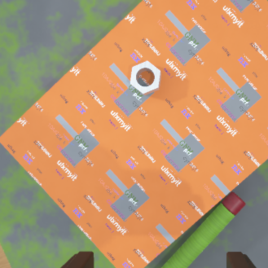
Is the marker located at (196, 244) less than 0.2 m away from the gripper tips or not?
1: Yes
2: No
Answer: 1
